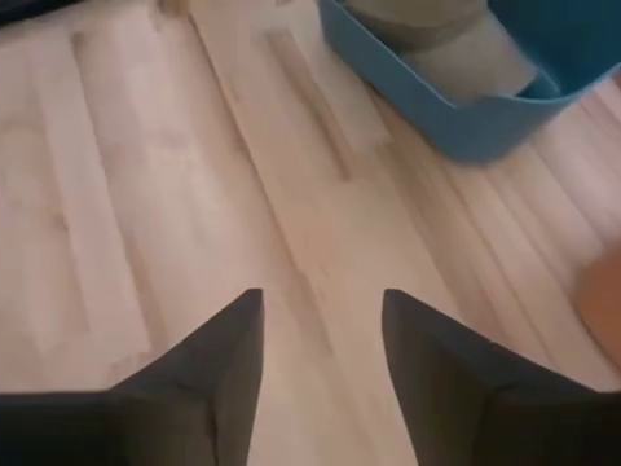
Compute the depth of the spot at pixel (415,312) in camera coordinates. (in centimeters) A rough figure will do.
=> It's roughly 9 cm from the lens.
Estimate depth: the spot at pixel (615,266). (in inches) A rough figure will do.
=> Estimated at 12 in.
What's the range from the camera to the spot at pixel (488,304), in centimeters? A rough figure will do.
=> Around 36 cm.
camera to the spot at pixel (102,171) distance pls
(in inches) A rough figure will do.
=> The spot at pixel (102,171) sits about 16 in away.
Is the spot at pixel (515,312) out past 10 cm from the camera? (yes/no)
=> Yes.
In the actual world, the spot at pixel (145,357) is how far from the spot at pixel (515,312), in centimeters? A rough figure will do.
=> Straight line: 31 cm.
